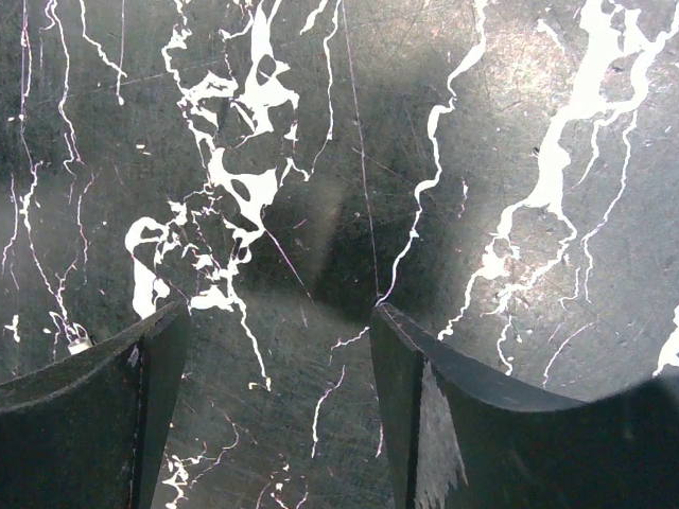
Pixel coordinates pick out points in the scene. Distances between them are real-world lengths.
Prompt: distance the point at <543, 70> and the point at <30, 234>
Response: About 8.3 inches.

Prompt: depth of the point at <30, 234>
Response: About 7.7 inches.

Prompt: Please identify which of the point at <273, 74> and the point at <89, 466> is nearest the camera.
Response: The point at <89, 466>.

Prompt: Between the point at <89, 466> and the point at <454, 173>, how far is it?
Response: About 5.1 inches.

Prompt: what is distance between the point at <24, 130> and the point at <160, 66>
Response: About 2.7 inches.

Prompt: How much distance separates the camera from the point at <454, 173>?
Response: About 6.1 inches.

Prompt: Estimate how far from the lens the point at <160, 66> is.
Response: About 6.3 inches.

